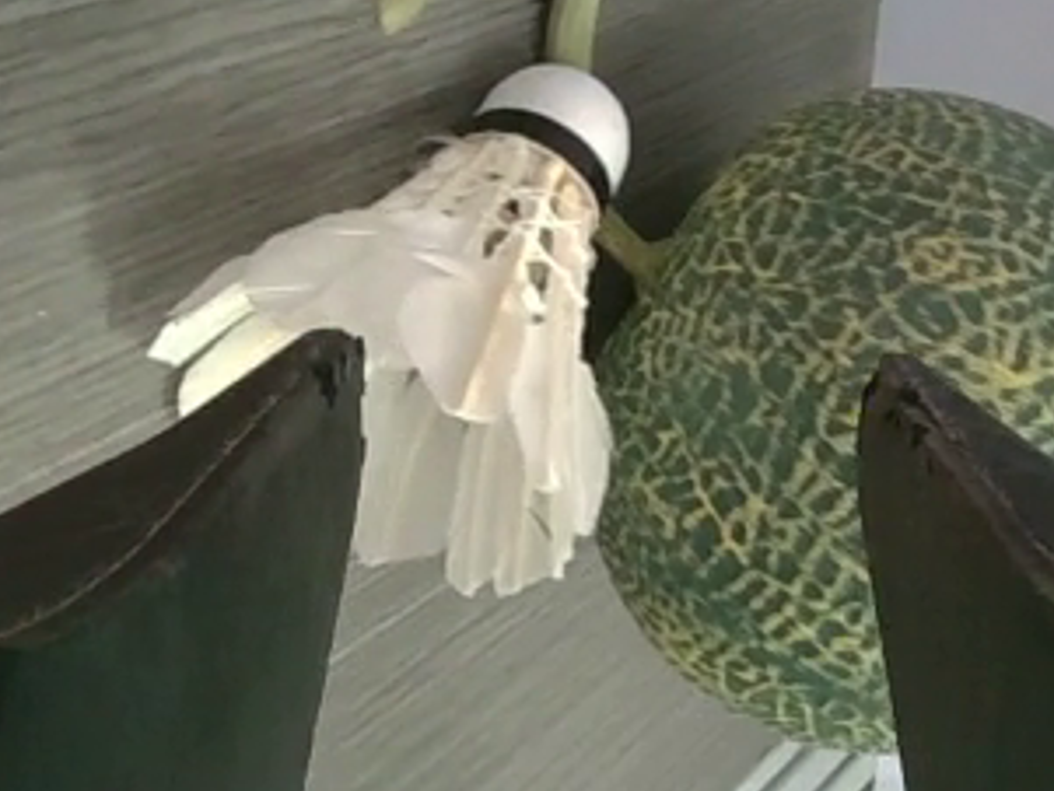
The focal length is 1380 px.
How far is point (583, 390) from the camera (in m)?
0.196
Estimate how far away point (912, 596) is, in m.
0.121
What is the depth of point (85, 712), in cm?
7.5
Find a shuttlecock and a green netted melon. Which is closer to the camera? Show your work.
Shuttlecock: pixel (463, 274), depth ~ 18.6 cm
Green netted melon: pixel (898, 222), depth ~ 21.6 cm
Compare the depths: 18.6 < 21.6
Closer to the camera: shuttlecock
